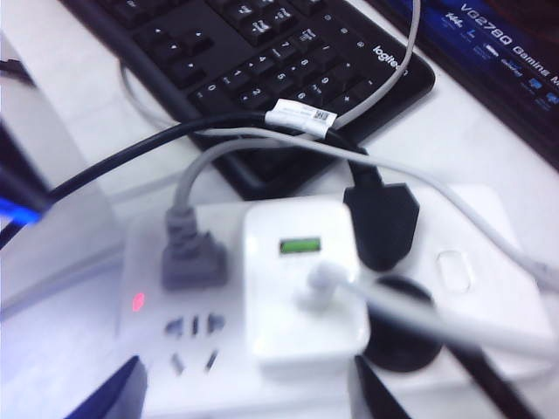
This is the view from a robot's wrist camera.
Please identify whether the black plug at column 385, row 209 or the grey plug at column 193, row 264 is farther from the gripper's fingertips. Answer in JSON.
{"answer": "black plug"}
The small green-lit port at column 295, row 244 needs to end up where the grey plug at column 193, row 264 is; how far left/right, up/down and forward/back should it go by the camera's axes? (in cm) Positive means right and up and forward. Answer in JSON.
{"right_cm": -4, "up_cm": -1, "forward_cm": 5}
